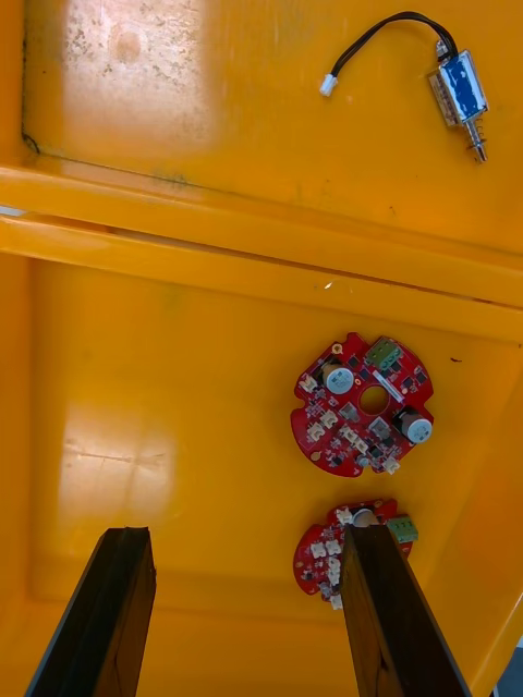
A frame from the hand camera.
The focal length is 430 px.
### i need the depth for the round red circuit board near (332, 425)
The depth is 260 millimeters.

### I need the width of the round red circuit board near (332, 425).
90 millimeters wide.

